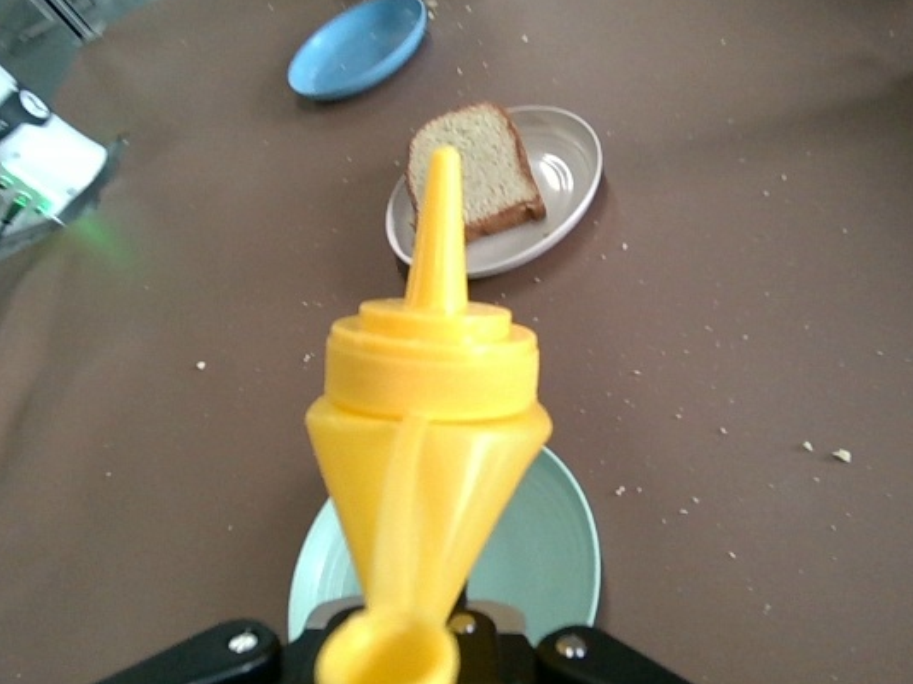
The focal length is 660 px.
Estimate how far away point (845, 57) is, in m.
0.528
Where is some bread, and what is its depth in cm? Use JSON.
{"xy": [502, 200], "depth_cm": 55.1}
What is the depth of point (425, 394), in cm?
10.9
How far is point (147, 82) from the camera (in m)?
1.134
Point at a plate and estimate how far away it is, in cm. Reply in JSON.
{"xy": [564, 149], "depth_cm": 57.7}
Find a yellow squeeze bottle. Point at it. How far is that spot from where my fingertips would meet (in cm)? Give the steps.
Where the fingertips would meet: pixel (432, 576), depth ≈ 16.4 cm
Yellow squeeze bottle: pixel (427, 425), depth ≈ 10.8 cm
Ahead = object depth - fingertip depth = 10.8 - 16.4 = -5.6 cm
Right of the fingertips ≈ 0.3 cm
Down from the fingertips ≈ -4.5 cm
Straight-line distance = sqrt(ahead^2 + right^2 + down^2) = sqrt((-5.6)^2 + 0.3^2 + (-4.5)^2) = 7.2 cm
